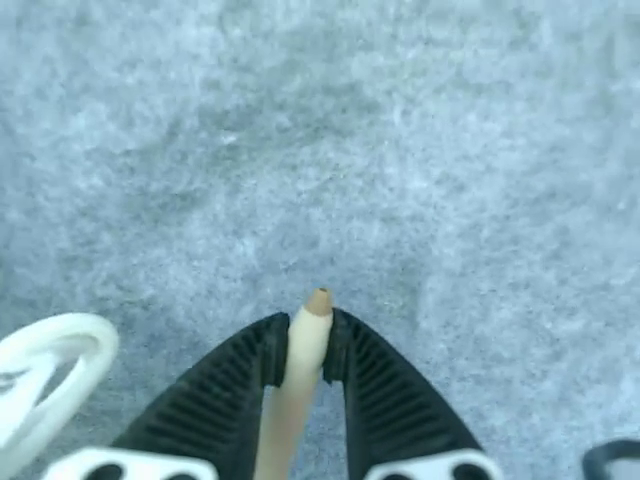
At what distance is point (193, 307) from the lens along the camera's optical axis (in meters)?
0.170

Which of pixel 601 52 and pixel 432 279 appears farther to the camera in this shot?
pixel 432 279

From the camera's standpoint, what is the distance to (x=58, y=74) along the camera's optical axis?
13.6cm

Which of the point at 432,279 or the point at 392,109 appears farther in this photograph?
the point at 432,279

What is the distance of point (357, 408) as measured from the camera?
92 mm

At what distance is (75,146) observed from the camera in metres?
0.145

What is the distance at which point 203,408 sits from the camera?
88 millimetres

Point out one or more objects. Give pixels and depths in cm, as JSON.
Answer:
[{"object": "pencil", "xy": [298, 369], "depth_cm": 11.9}]

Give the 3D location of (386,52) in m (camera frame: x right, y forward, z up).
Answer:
(0.016, 0.135, 0.056)

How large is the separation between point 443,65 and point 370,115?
2.6 cm

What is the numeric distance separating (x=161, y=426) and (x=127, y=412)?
12.8cm

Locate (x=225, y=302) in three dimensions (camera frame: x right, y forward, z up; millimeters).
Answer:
(-40, 169, -23)

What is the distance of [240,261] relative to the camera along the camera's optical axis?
0.163 m

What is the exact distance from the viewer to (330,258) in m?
0.162

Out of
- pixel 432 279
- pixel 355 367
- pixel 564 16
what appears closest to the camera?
pixel 355 367

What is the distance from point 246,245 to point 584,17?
0.127 meters

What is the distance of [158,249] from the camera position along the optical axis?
160 millimetres

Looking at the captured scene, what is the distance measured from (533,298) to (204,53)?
0.465 feet
